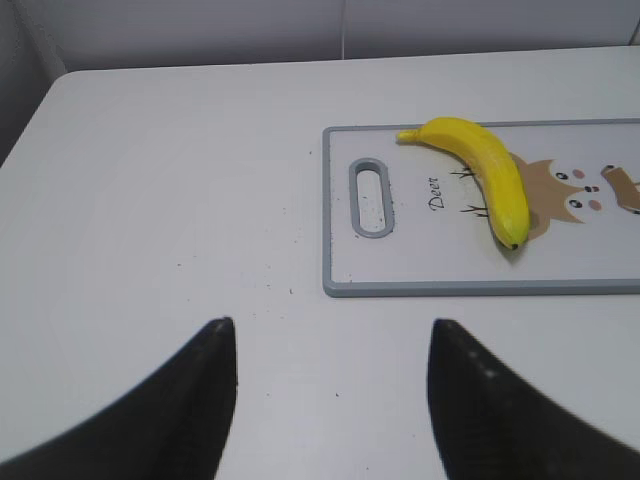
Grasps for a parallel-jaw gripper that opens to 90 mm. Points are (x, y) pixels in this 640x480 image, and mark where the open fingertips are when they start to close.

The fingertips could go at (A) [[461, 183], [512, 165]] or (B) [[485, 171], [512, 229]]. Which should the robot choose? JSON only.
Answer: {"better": "A", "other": "too_narrow"}

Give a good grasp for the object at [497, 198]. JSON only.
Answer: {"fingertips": [[455, 194], [521, 165]]}

